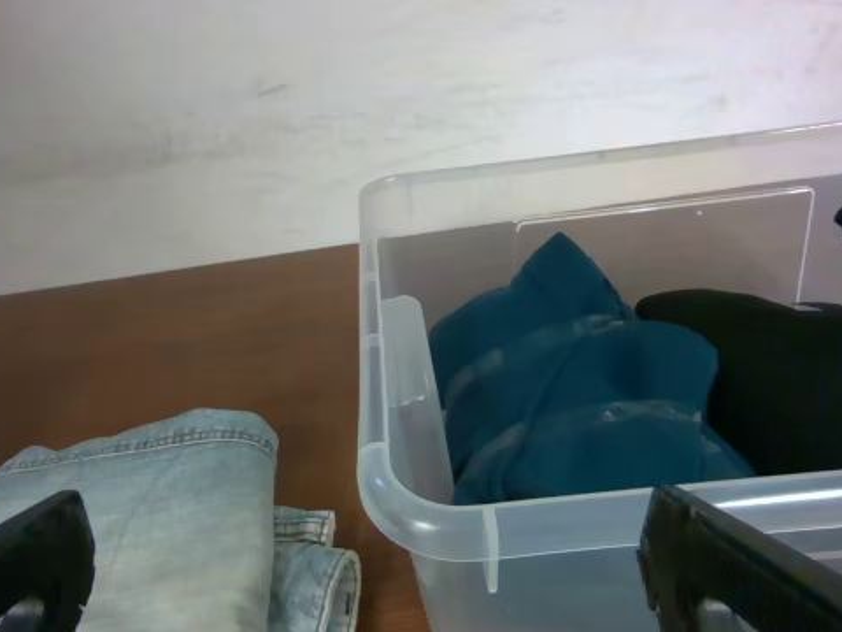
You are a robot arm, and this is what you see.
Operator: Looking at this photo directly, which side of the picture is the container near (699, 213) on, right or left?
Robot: Right.
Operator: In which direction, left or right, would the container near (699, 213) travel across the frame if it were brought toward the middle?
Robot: Left.
